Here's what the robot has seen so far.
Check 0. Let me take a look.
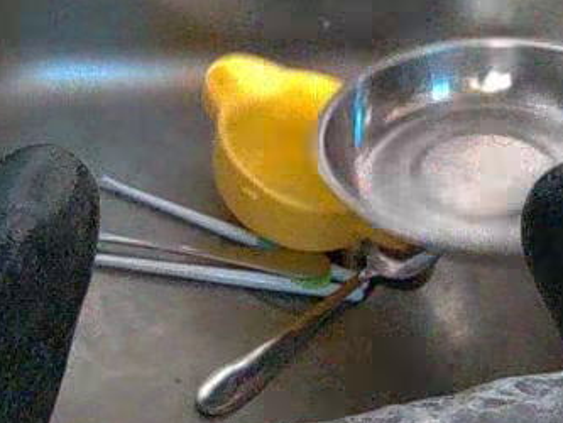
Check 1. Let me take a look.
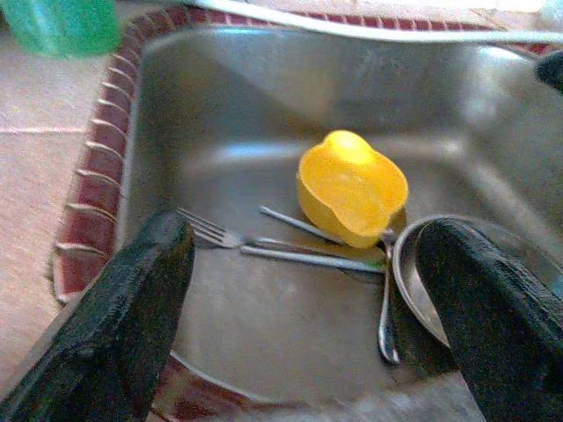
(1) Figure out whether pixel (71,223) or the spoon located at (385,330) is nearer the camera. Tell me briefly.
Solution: Pixel (71,223), by the look of it.
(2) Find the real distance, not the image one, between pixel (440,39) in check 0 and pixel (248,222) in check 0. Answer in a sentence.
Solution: It's about 0.220 m.
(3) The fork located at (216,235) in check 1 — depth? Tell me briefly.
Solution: 0.317 m or so.
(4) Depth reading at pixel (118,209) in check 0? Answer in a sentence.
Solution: The depth is 0.345 m.
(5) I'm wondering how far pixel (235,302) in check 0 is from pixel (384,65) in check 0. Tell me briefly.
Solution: ~0.135 m
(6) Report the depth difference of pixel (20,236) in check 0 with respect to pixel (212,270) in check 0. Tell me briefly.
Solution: -0.254 m, approximately.
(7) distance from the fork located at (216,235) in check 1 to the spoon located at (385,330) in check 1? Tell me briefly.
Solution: Just about 0.164 m.
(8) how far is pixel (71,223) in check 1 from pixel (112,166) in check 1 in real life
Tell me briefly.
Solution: roughly 0.040 m
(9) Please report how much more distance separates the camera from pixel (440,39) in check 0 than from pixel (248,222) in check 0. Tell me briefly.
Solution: 0.129 m farther.
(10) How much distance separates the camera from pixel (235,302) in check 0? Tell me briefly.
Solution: About 0.328 m.
